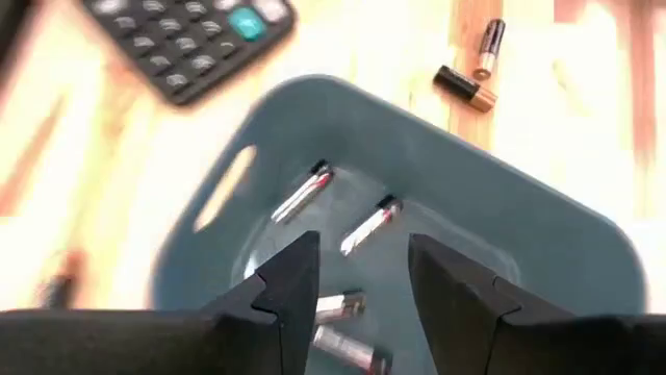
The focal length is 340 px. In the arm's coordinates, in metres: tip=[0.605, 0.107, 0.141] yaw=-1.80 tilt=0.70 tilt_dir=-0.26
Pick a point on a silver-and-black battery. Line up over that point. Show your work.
Silver-and-black battery: at (343, 306)
Going straight down, the gripper lands at: (349, 281)
Error right in the picture ≈ -0.004 m
Error up in the picture ≈ -0.016 m
Picture right, in the arm's axes = (cos(yaw), sin(yaw)) = (cos(-1.80), sin(-1.80)) = (-0.227, -0.974)
Picture up, in the arm's axes = (-sin(yaw), cos(yaw)) = (0.974, -0.227)
Move = error right * picture right + error up * picture up = -0.004 * (-0.227, -0.974) + (-0.016) * (0.974, -0.227) = (-0.015, 0.008) m
Target = tip + move = (0.605, 0.107) + (-0.015, 0.008) = (0.590, 0.115) m
Length of the move = sqrt((-0.015)^2 + 0.008^2) = 0.017 m
Lined up before the move (within 0.02 m)? 0.017 < 0.02, so yes
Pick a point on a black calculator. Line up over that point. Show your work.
Black calculator: at (190, 41)
Going straight down, the gripper lands at: (349, 281)
Error right in the picture ≈ -0.110 m
Error up in the picture ≈ 0.158 m
Picture right, in the arm's axes = (cos(yaw), sin(yaw)) = (cos(-1.80), sin(-1.80)) = (-0.227, -0.974)
Picture up, in the arm's axes = (-sin(yaw), cos(yaw)) = (0.974, -0.227)
Move = error right * picture right + error up * picture up = -0.110 * (-0.227, -0.974) + 0.158 * (0.974, -0.227) = (0.179, 0.071) m
Target = tip + move = (0.605, 0.107) + (0.179, 0.071) = (0.784, 0.178) m
Length of the move = sqrt(0.179^2 + 0.071^2) = 0.193 m
Lined up before the move (within 0.02 m)? 0.193 >= 0.02, so no
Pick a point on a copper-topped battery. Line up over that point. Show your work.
Copper-topped battery: at (489, 51)
Going straight down, the gripper lands at: (349, 281)
Error right in the picture ≈ 0.111 m
Error up in the picture ≈ 0.170 m
Picture right, in the arm's axes = (cos(yaw), sin(yaw)) = (cos(-1.80), sin(-1.80)) = (-0.227, -0.974)
Picture up, in the arm's axes = (-sin(yaw), cos(yaw)) = (0.974, -0.227)
Move = error right * picture right + error up * picture up = 0.111 * (-0.227, -0.974) + 0.170 * (0.974, -0.227) = (0.140, -0.147) m
Target = tip + move = (0.605, 0.107) + (0.140, -0.147) = (0.745, -0.040) m
Length of the move = sqrt(0.140^2 + (-0.147)^2) = 0.203 m
Lined up before the move (within 0.02 m)? 0.203 >= 0.02, so no
